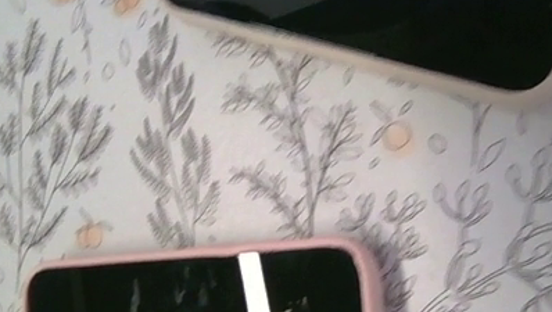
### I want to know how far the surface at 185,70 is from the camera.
24.0cm

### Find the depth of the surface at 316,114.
21.0cm

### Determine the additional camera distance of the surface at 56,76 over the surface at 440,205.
8.7cm

